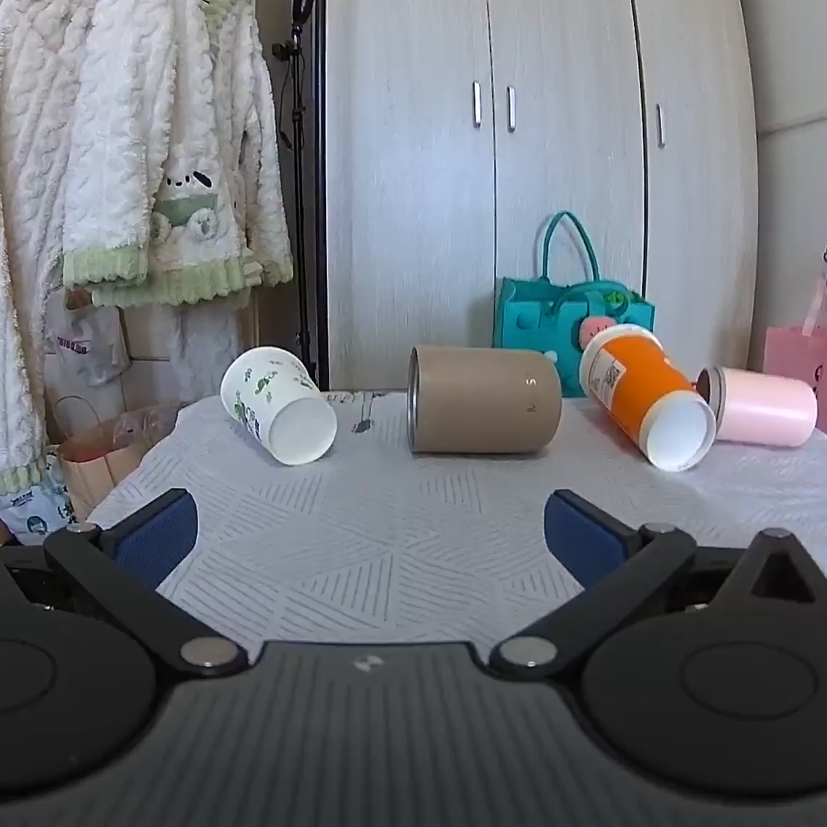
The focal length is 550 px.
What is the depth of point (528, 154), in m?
1.020
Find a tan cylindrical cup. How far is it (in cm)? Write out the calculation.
Location: (469, 399)
Opposite edges: (483, 453), (485, 349)
Size in the image = √((485 - 483)² + (453 - 349)²) = 104 px
True size ≈ 7.2 cm
Distance from the camera = focal length × true size / size in the image = 550 × 7.2 / 104 = 38.1 cm
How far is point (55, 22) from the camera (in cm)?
69.3
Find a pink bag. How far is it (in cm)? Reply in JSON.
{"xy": [825, 356], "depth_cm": 76.5}
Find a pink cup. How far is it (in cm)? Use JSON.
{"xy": [756, 408], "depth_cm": 36.3}
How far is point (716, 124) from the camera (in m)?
0.987
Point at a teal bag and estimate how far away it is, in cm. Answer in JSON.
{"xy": [538, 317], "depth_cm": 90.3}
